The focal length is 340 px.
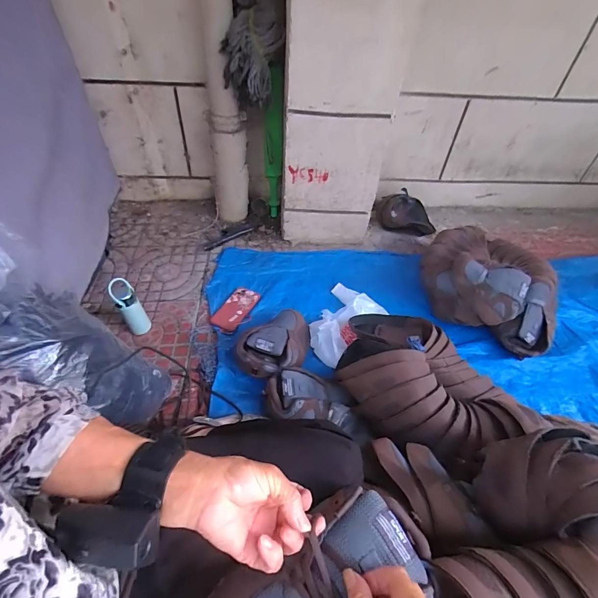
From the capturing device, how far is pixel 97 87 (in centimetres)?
117.1

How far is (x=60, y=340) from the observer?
54.1 cm

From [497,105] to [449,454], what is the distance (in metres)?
1.20

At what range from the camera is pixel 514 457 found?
17.19 inches

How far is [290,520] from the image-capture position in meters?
0.28

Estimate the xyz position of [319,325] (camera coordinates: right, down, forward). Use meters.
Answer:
(0.055, 0.071, 0.916)

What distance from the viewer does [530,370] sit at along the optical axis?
3.096 ft

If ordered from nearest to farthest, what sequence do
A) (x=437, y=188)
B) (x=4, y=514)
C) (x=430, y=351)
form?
(x=4, y=514) < (x=430, y=351) < (x=437, y=188)

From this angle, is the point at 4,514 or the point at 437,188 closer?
the point at 4,514

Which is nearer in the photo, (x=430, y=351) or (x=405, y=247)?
(x=430, y=351)

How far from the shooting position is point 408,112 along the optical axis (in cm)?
118.3

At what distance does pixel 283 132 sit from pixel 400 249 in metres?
0.61

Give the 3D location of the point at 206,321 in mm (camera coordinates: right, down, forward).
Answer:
(-266, 64, 978)

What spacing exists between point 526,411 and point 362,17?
0.91 metres

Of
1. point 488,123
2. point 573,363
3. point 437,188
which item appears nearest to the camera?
point 573,363

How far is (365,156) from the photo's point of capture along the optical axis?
40.65 inches

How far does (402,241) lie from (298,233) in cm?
41.2

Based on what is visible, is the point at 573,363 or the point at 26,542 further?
the point at 573,363

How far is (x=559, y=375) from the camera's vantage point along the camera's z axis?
37.12 inches

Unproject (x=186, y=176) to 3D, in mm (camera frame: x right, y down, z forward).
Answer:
(-455, -497, 1374)

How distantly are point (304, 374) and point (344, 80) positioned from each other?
765 millimetres

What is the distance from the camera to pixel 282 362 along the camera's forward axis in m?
0.80

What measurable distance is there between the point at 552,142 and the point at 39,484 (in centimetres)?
173.0
